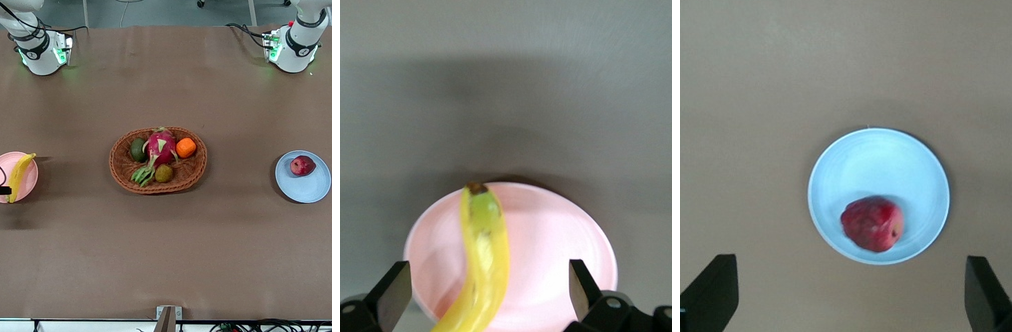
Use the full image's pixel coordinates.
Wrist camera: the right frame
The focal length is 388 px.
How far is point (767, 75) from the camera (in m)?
0.55
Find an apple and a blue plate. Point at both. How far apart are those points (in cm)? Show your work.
Apple: pixel (873, 222), depth ≈ 51.3 cm
Blue plate: pixel (877, 165), depth ≈ 55.5 cm
Difference across the image ≈ 7.3 cm
Depth difference = 55.5 - 51.3 = 4.2 cm
Straight-line distance = sqrt(difference across the image^2 + depth difference^2) = sqrt(7.3^2 + 4.2^2) = 8.4 cm
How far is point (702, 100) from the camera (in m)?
0.57
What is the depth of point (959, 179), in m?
0.55
